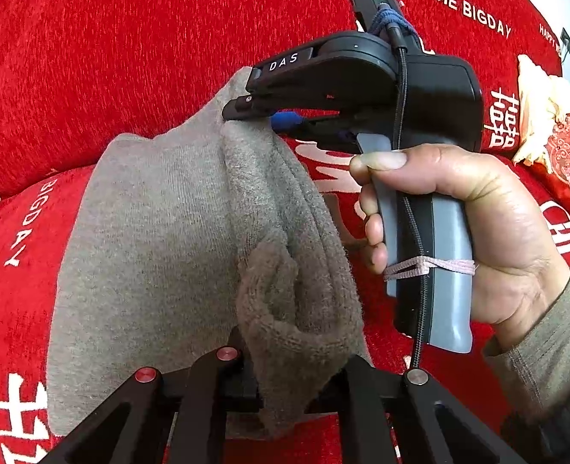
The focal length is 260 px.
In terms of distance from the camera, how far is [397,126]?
0.348 ft

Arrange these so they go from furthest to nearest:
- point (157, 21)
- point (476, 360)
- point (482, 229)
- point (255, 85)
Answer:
point (157, 21) → point (476, 360) → point (255, 85) → point (482, 229)

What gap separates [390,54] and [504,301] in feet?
0.415

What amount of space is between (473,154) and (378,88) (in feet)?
0.174

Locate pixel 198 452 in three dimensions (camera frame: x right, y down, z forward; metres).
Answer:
(-0.019, 0.048, 0.041)

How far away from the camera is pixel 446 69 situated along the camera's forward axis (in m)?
0.082

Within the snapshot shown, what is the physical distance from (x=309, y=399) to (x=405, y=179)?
0.306ft

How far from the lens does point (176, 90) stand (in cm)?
26.9

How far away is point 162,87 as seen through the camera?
10.26 inches

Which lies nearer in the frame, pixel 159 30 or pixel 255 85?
pixel 255 85

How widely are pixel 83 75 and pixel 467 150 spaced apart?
0.385 m

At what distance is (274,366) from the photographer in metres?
0.068

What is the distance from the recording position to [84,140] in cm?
27.1

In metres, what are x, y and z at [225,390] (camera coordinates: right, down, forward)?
(-0.018, 0.048, 0.068)

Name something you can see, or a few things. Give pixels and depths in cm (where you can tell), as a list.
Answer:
- red sofa cover [152,49]: 22.6 cm
- grey-brown fleece garment [161,242]

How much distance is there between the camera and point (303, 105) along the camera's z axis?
14.4 cm

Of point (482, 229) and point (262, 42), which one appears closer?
point (482, 229)

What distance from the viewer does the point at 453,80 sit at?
81 millimetres
